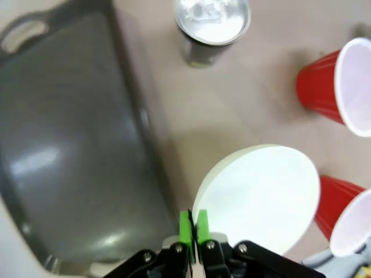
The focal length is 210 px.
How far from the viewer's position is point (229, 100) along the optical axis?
0.841 ft

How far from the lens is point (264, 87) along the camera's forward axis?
10.20 inches

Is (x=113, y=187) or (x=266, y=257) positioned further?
(x=113, y=187)

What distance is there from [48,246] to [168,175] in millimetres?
245

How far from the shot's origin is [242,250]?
8.7 centimetres

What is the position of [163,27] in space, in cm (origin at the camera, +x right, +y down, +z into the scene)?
(-2.0, -13.9, 22.3)

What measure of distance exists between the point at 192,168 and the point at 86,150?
0.14 metres

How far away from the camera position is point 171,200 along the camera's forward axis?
277mm

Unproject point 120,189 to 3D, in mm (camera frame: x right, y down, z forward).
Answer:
(-79, 60, 263)

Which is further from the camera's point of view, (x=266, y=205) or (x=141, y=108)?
(x=141, y=108)

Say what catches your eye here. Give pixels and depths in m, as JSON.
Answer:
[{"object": "tray", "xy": [64, 145], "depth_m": 0.239}]

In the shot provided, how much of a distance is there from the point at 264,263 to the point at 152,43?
0.24 meters

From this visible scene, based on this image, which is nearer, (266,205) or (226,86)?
(266,205)

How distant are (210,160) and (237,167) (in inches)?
5.42

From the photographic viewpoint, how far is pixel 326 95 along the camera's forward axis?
19.0cm

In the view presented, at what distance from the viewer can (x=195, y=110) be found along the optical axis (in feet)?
0.83

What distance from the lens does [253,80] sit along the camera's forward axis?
0.835 ft

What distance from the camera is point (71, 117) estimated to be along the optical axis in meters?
0.23
